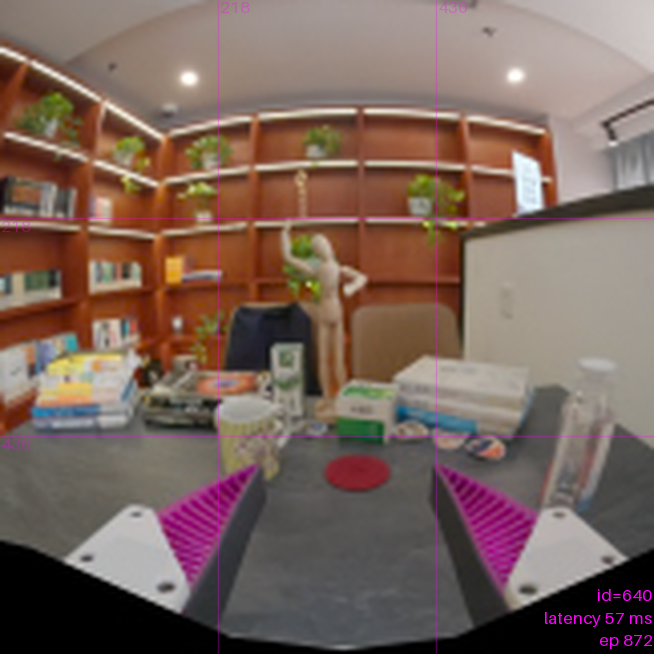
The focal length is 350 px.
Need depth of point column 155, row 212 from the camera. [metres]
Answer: 2.47
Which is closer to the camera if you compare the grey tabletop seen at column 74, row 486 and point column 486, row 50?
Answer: grey tabletop seen at column 74, row 486
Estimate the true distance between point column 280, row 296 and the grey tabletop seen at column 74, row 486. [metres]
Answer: 2.38
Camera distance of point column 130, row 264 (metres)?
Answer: 2.33
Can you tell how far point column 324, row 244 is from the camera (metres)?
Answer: 0.58
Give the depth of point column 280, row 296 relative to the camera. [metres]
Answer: 2.69
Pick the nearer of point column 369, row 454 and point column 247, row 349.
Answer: point column 369, row 454
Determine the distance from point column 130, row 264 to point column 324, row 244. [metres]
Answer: 2.32
